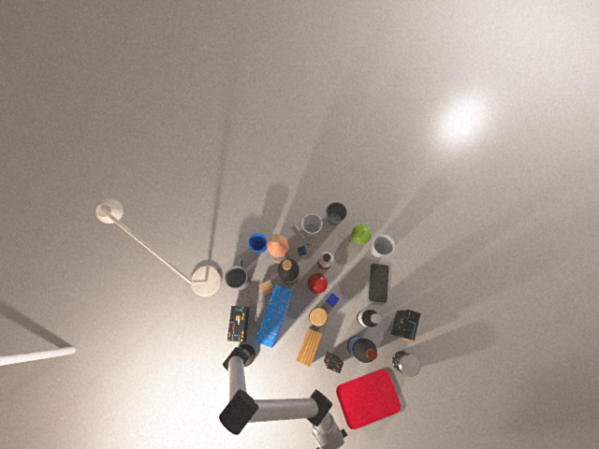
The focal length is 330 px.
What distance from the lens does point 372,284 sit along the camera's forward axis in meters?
1.336

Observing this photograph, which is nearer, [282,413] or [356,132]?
[282,413]

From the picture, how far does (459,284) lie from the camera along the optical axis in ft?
4.396

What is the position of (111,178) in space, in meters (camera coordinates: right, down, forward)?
(-0.832, -0.205, 1.483)

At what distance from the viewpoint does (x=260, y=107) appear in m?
1.570

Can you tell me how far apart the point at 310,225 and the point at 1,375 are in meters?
1.316

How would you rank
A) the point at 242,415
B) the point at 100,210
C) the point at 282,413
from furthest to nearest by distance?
1. the point at 100,210
2. the point at 282,413
3. the point at 242,415

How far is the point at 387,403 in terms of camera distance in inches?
48.28

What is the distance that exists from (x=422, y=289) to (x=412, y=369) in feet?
1.048

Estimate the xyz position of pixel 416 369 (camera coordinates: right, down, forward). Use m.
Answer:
(0.403, 0.500, 1.157)

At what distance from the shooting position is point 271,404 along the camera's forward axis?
0.784 metres

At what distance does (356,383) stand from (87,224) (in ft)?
4.188

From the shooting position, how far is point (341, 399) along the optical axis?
123.2cm

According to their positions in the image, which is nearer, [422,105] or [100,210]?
[100,210]

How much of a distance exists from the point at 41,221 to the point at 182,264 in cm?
65.3

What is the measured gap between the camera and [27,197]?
1.464m

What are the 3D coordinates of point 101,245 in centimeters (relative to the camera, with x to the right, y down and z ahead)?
(-83.0, 8.8, 140.2)

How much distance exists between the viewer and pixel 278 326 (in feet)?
3.756

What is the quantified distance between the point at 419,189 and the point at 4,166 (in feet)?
6.080

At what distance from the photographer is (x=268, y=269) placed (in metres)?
1.366

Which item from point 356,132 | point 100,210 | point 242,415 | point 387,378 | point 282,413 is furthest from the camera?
point 356,132

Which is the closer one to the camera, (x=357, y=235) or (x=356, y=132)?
(x=357, y=235)

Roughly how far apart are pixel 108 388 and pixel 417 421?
115.2 cm
